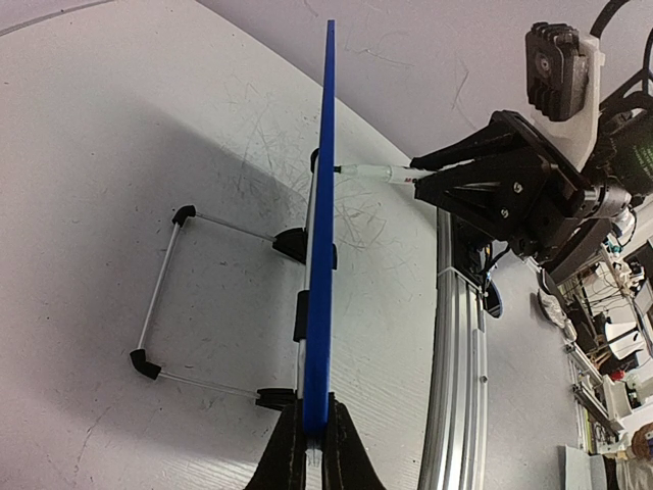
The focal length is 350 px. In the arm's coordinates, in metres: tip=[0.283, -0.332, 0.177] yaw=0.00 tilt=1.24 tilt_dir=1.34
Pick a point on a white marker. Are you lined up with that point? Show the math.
White marker: pixel (378, 173)
Spot straight below the gripper: (184, 448)
Error right in the image ≈ 0.037 m
Error up in the image ≈ 0.133 m
Image right, in the arm's axes = (cos(yaw), sin(yaw)) = (cos(0.00), sin(0.00)) = (1.000, 0.000)
Image up, in the arm's axes = (-sin(yaw), cos(yaw)) = (0.000, 1.000)
Move = error right · image right + error up · image up = 0.037 · (1.000, 0.000) + 0.133 · (0.000, 1.000) = (0.037, 0.133) m
New position = tip + move = (0.283, -0.332) + (0.037, 0.133) = (0.320, -0.199) m
Distance to move = √(0.037² + 0.133²) = 0.138 m
Lined up (within 0.02 m)? 0.138 ≥ 0.02, so no
